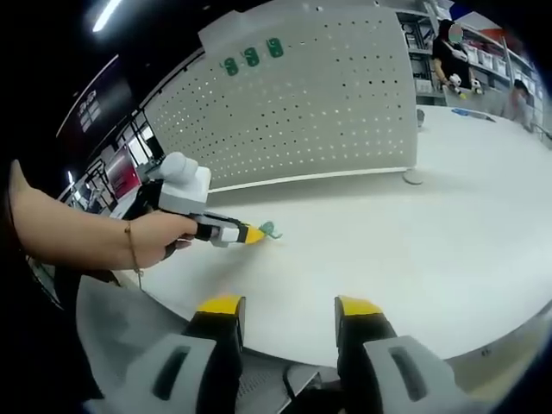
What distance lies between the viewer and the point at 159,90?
10.061ft

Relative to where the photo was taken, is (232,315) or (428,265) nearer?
(232,315)

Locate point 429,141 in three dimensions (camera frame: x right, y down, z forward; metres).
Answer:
(0.452, -0.222, 0.413)

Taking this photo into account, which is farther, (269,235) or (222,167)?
(222,167)

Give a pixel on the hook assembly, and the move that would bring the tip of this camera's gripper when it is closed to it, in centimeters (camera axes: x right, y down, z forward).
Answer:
(271, 228), offset (-4.0, -2.4, 20.8)

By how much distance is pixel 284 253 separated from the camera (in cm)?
29.5

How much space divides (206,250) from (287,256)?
18.8 centimetres

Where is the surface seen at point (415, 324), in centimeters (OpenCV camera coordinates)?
(14.9, 13.1, 14.2)

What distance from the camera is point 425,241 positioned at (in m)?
0.21

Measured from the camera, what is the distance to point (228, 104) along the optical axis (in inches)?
13.79

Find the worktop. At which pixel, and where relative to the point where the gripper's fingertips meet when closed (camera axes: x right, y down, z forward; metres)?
(431, 241), offset (0.208, -0.010, 0.082)

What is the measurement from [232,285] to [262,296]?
62mm

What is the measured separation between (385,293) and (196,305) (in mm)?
294

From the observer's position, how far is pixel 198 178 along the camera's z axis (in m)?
0.22

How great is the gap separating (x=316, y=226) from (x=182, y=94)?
1.520 ft

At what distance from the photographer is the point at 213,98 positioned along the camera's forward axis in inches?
13.56

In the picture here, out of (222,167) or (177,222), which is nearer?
(177,222)

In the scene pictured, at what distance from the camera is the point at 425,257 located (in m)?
0.20

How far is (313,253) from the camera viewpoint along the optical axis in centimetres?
27.6
